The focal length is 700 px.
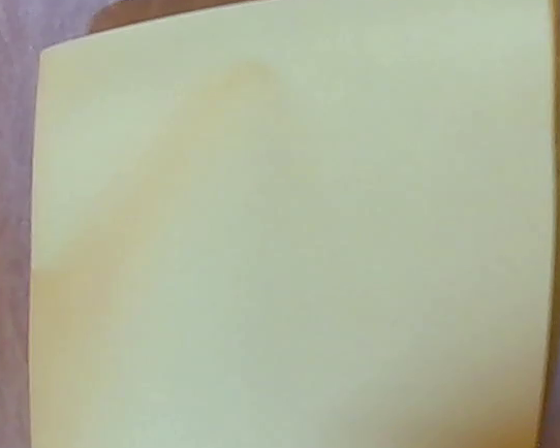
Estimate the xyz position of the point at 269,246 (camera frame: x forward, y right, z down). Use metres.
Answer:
(0.094, -0.001, 0.003)

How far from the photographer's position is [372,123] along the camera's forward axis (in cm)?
8.4

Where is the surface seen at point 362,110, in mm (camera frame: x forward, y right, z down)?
(85, 10, -14)

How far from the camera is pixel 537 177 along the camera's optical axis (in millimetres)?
70

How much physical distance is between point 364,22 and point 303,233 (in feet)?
0.093

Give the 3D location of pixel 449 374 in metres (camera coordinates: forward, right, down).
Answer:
(0.077, 0.019, 0.017)

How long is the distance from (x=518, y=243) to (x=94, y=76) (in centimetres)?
8.5

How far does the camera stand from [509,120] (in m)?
0.072

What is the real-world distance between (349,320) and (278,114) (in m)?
0.029

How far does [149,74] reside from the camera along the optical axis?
0.112m

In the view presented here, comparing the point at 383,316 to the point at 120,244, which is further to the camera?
the point at 120,244

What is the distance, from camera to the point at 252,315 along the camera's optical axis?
0.096 m

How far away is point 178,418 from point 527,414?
0.192 ft

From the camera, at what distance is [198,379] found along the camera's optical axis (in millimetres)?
104

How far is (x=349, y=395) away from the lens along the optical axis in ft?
0.280

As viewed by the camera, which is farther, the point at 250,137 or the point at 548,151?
the point at 250,137

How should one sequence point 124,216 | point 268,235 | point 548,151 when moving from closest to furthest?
point 548,151 < point 268,235 < point 124,216

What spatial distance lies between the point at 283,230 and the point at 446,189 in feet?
0.079

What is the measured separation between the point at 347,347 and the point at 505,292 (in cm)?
2.2

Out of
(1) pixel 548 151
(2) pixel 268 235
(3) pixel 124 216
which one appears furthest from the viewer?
(3) pixel 124 216

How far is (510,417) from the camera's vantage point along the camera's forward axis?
0.072 metres

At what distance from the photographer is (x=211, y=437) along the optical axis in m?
0.103
